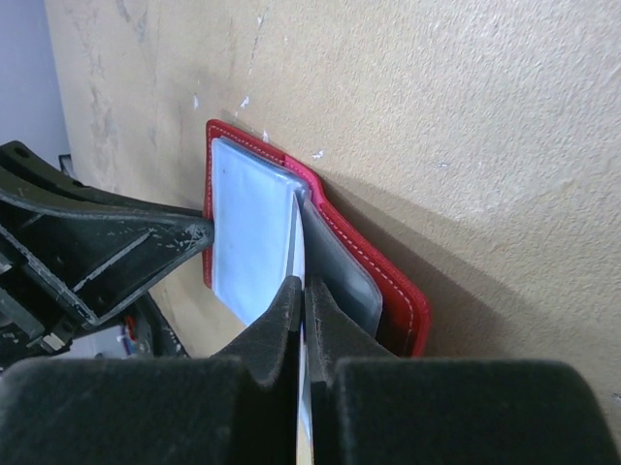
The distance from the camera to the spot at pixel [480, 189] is 4.4 in.
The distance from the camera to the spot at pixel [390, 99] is 5.1 in.
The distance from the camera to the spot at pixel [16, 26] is 20.7 in.
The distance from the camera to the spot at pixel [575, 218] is 3.8 in.
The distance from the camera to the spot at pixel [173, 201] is 11.9 in.
